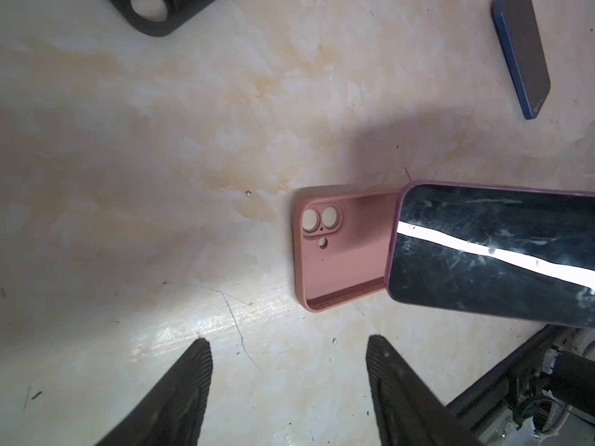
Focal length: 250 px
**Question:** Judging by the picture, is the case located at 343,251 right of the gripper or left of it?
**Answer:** Right

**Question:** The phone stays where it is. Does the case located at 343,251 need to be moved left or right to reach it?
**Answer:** Right

